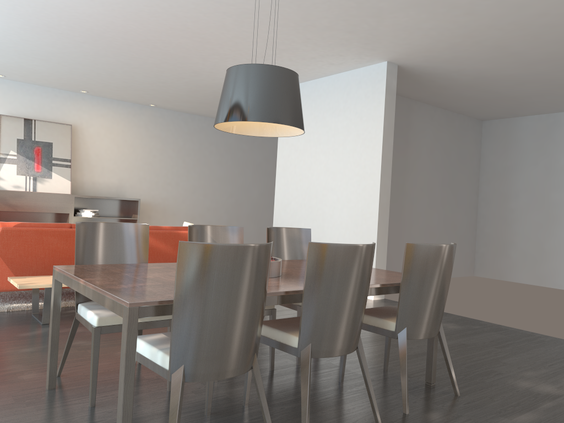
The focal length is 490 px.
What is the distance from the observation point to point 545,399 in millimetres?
3136

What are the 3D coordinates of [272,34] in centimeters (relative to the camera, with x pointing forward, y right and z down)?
(569, -11, -201)

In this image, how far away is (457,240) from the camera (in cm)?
948

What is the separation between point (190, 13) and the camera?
5.21 meters

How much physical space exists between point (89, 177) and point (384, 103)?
6150 millimetres

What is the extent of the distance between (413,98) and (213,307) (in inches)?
286

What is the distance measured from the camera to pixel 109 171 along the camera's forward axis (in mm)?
9912

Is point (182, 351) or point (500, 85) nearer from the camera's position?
point (182, 351)

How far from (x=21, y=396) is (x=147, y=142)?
820 centimetres

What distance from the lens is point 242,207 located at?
12.0 metres

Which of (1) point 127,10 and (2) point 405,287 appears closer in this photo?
(2) point 405,287

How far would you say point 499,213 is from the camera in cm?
954

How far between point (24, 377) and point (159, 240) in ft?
8.47

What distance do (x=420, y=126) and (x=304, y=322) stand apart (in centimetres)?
692

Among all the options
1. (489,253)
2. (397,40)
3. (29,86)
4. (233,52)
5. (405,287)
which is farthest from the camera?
(489,253)

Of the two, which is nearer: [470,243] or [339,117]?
[339,117]

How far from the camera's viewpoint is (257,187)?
12.2 meters

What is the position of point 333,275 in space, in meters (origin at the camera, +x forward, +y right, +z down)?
(2.39, 0.25, 0.34)

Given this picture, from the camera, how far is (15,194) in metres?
8.27

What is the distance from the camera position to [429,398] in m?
3.03

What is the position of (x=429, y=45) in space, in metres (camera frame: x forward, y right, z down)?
(5.75, 1.74, -1.90)

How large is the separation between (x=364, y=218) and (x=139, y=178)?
5.61 metres

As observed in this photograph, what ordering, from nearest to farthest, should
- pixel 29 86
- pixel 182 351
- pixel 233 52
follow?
pixel 182 351, pixel 233 52, pixel 29 86
